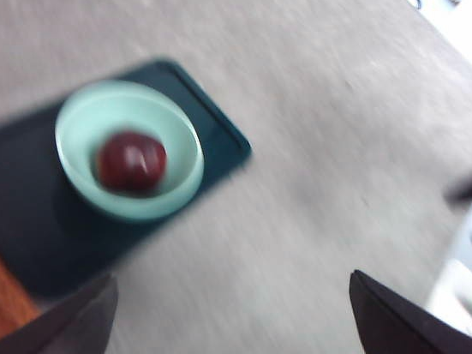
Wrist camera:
Taking the point where the gripper's fingers meet when closed as the origin, give the x, y, z location of the dark maroon plum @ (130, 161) in m along the camera axes, x right, y down, z forward.
(-0.094, -0.055, 0.222)
